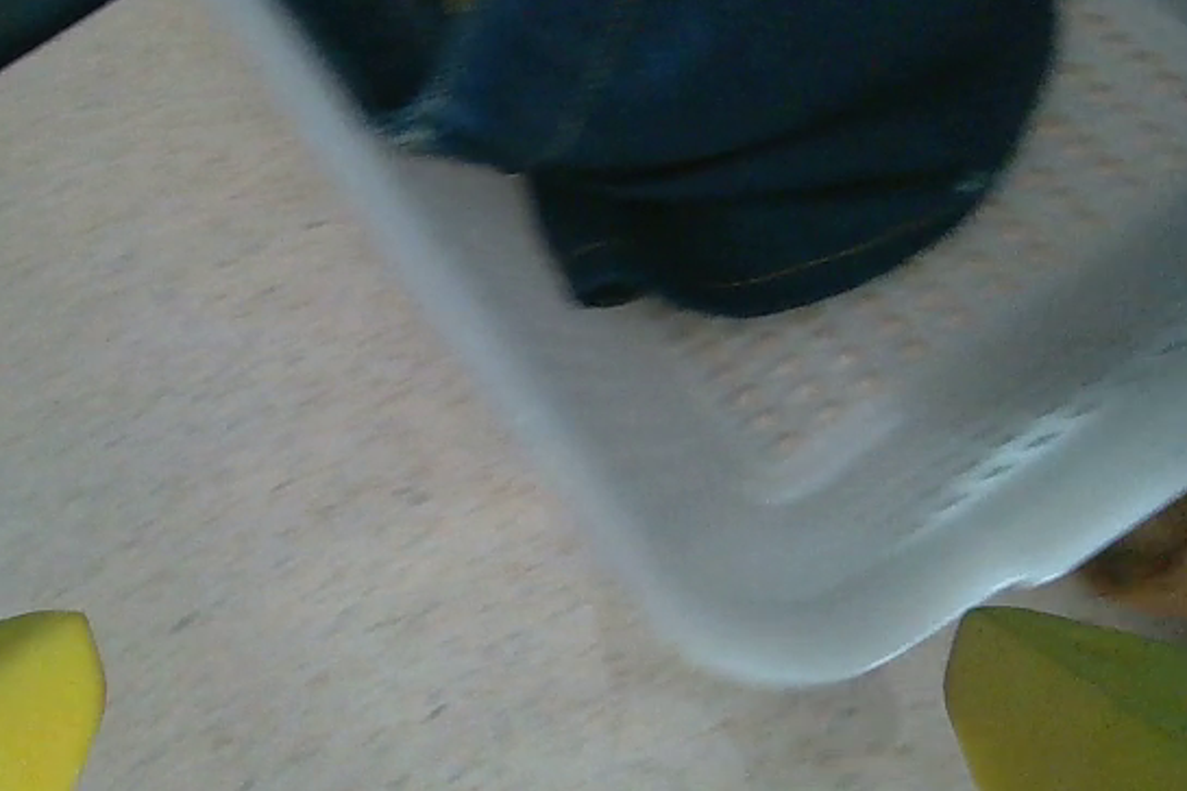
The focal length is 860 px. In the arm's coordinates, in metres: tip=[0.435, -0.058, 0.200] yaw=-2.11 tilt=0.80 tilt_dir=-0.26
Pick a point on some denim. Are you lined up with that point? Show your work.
Denim: pixel (745, 35)
Going straight down, the gripper lands at: (680, 618)
Gap right in the image ≈ 0.033 m
Gap up in the image ≈ 0.141 m
Image right, in the arm's axes = (cos(yaw), sin(yaw)) = (cos(-2.11), sin(-2.11)) = (-0.513, -0.858)
Image up, in the arm's axes = (-sin(yaw), cos(yaw)) = (0.858, -0.513)
Move = gap right * image right + gap up * image up = 0.033 * (-0.513, -0.858) + 0.141 * (0.858, -0.513) = (0.104, -0.101) m
Target = tip + move = (0.435, -0.058) + (0.104, -0.101) = (0.539, -0.159) m
Length of the move = sqrt(0.104^2 + (-0.101)^2) = 0.145 m
Lined up (within 0.02 m)? 0.145 >= 0.02, so no
